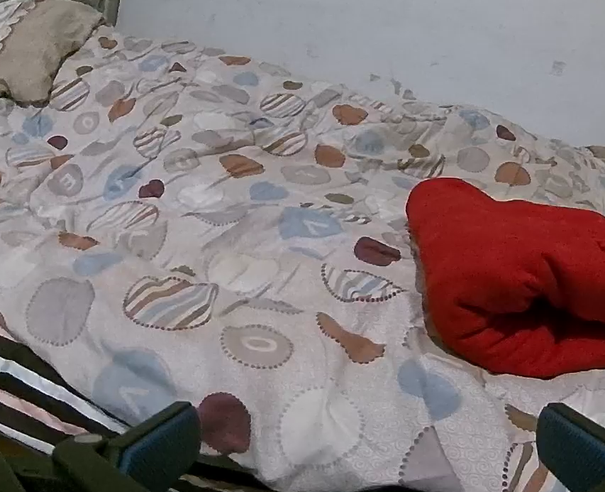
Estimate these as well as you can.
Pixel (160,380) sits 13.4 inches from the camera.
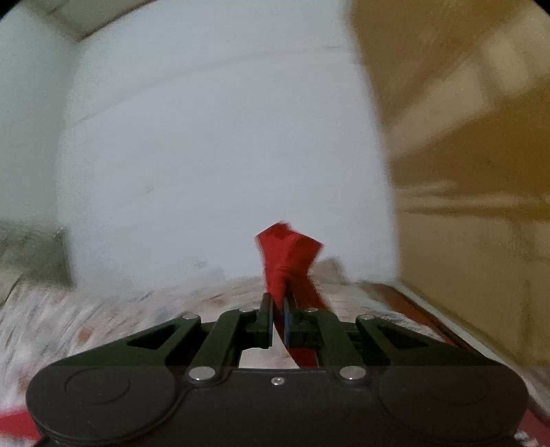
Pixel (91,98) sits 56.3 inches from the camera.
